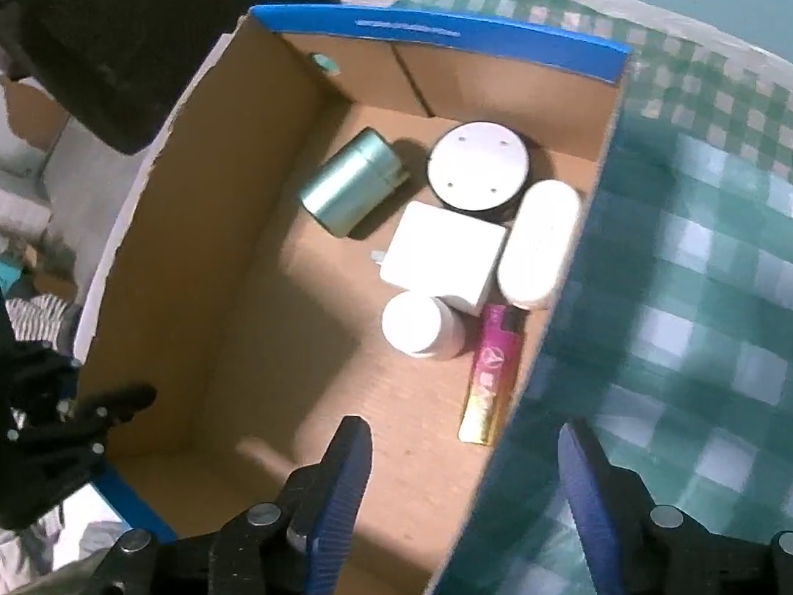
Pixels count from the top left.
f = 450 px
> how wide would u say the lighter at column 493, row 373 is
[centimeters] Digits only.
2.5
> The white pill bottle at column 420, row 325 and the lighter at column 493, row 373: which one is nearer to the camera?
white pill bottle
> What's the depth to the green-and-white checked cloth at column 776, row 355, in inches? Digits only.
8.9
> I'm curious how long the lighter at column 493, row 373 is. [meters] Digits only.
0.079
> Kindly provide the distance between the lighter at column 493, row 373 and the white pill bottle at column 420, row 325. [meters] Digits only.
0.058
